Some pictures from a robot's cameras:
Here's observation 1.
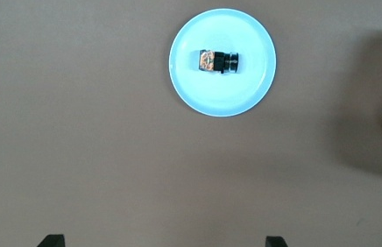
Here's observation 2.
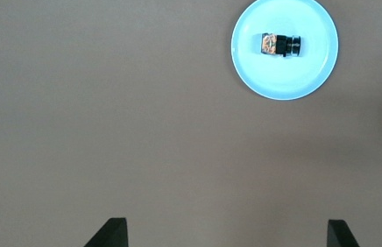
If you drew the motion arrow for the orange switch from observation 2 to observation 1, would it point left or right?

left

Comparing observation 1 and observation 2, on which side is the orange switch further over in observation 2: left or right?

right

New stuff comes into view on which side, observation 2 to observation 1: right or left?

right

